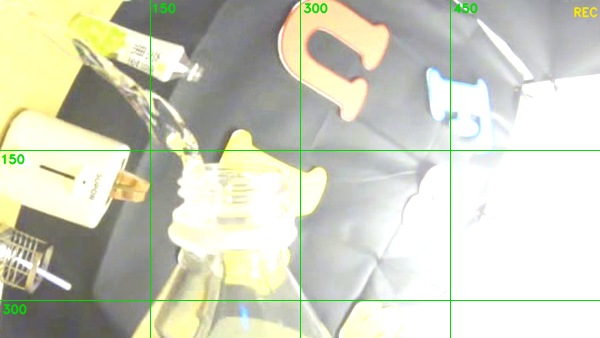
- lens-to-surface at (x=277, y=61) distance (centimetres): 79
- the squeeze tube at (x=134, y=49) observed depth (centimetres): 43
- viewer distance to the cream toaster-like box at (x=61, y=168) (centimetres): 37
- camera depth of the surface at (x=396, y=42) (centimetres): 95
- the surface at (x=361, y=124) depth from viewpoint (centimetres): 93
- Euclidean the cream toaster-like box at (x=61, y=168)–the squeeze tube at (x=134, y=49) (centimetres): 21
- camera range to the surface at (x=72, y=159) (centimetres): 37
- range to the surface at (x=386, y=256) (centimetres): 105
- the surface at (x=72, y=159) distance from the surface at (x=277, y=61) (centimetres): 54
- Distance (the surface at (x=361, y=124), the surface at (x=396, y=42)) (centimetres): 31
